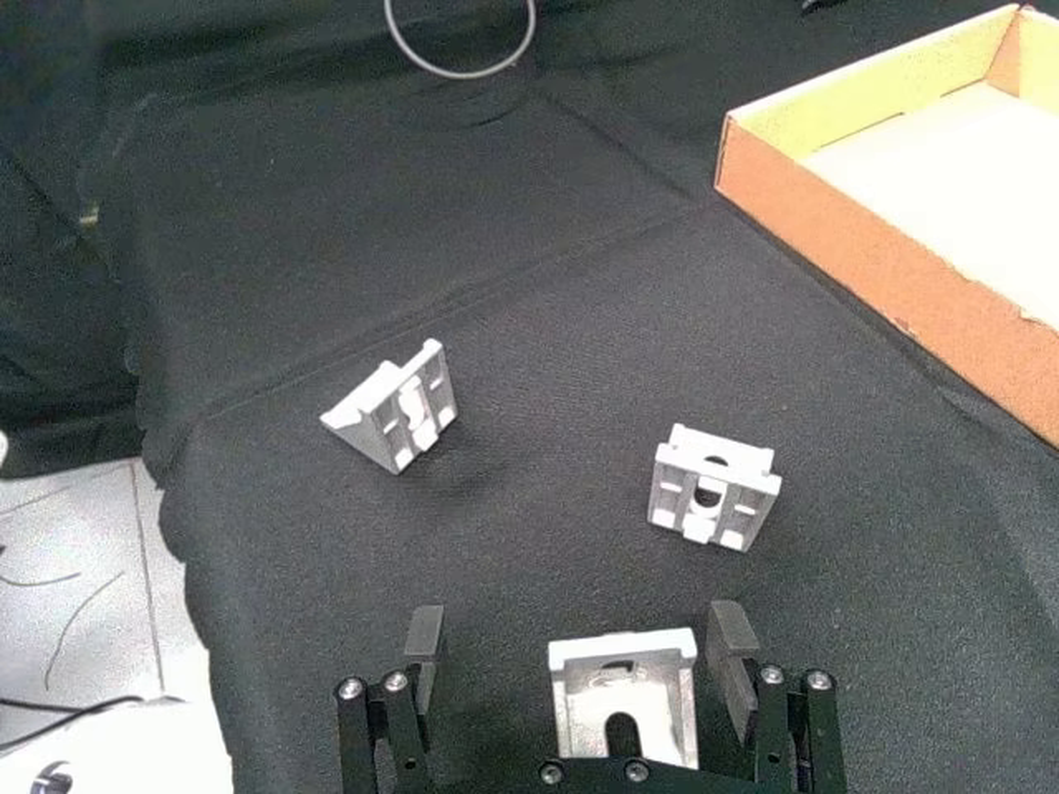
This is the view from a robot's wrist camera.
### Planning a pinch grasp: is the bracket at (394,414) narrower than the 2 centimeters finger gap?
No

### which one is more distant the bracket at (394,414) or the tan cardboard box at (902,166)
tan cardboard box

